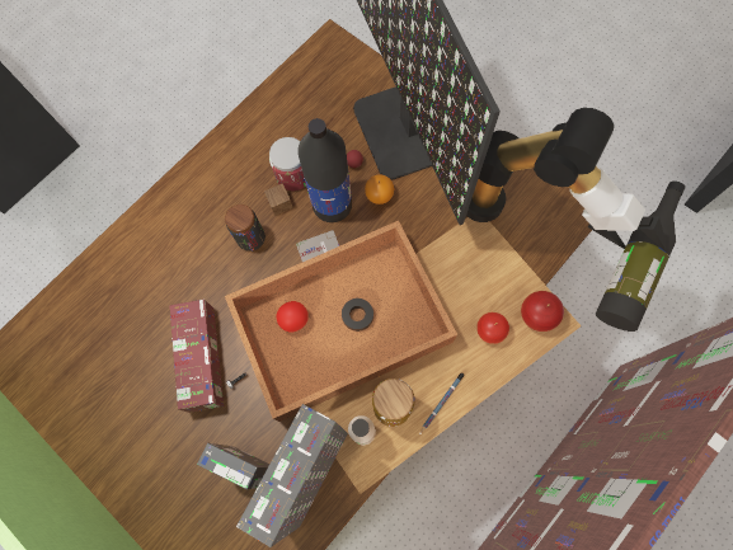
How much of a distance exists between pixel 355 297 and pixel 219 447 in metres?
0.41

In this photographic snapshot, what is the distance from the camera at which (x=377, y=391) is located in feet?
3.34

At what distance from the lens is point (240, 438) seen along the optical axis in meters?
1.14

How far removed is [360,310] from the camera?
3.973ft

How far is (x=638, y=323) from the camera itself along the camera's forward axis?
1061 mm

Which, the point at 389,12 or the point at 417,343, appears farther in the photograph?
the point at 417,343

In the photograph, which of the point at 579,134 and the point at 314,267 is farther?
the point at 314,267

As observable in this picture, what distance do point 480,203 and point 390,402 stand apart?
468 mm

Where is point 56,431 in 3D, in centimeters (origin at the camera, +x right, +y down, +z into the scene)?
(-62.0, 31.3, 115.5)

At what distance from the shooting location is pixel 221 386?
117.1 centimetres

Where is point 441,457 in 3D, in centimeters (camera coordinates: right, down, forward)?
(22.7, 55.4, 177.4)

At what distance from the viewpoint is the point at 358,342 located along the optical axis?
1.19m

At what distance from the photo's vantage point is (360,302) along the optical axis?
1.20 metres

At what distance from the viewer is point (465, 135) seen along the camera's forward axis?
0.92m

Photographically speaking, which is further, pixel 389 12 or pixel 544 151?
pixel 389 12

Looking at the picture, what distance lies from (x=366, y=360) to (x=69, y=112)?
1711 millimetres

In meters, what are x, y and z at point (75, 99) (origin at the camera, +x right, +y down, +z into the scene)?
(-1.109, -0.668, 2.216)

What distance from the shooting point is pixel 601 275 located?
6.366ft

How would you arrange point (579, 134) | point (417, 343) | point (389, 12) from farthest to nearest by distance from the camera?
point (417, 343) → point (389, 12) → point (579, 134)

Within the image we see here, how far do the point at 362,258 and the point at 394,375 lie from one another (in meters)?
0.26

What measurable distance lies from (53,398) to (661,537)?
1.64 meters

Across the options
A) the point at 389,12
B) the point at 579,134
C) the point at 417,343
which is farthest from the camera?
the point at 417,343

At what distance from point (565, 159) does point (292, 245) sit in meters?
0.59
